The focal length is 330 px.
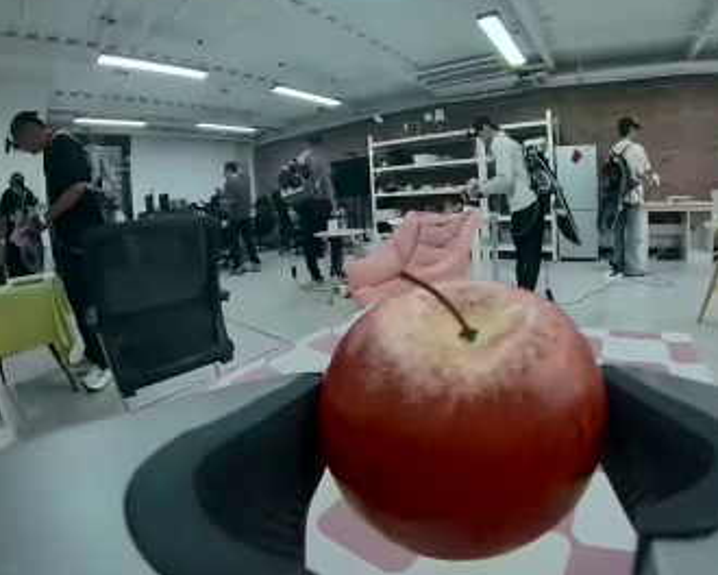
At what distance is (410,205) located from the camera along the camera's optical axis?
5424mm

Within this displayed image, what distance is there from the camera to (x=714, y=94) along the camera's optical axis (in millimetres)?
2215

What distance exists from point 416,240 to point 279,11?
272.4cm

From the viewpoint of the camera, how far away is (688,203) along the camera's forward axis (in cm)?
268.1

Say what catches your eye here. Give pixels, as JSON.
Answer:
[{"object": "apple", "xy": [464, 414]}]

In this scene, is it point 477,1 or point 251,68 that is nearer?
point 477,1

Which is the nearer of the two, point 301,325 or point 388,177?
point 301,325

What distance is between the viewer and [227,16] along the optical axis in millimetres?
2725

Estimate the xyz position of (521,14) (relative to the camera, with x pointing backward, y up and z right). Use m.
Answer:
(-2.182, 2.612, 1.382)

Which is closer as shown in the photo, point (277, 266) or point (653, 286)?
point (653, 286)

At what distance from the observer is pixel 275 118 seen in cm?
579.2

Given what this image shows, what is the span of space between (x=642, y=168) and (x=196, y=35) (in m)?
5.234

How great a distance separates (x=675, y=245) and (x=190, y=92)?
756.6 cm

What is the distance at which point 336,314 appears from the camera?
10.147 feet

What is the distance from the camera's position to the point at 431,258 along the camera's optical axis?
221.5 centimetres

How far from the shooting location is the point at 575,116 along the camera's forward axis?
11.858 feet

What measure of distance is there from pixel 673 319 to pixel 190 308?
3037 millimetres

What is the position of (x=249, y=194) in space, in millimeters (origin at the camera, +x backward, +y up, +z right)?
(-4748, 1266, -1616)
